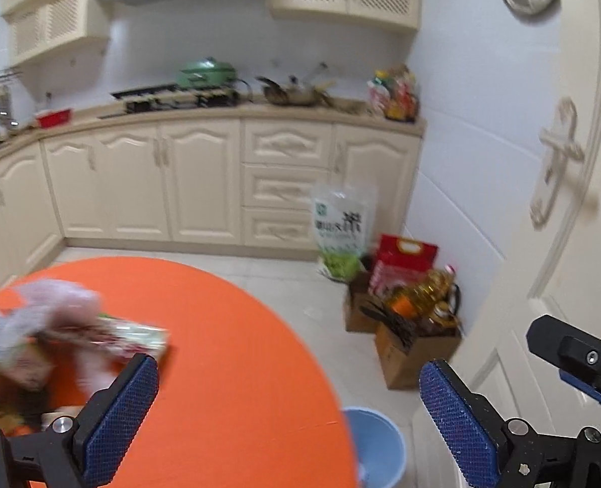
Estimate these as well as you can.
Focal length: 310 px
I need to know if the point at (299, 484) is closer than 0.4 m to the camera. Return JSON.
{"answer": true}

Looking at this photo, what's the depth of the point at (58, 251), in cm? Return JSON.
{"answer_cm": 126.6}

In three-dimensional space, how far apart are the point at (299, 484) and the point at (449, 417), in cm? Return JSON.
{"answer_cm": 15.9}

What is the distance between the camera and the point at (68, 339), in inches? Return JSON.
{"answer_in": 9.8}

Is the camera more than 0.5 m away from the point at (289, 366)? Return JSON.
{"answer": false}

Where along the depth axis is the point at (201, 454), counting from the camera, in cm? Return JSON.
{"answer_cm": 19.2}

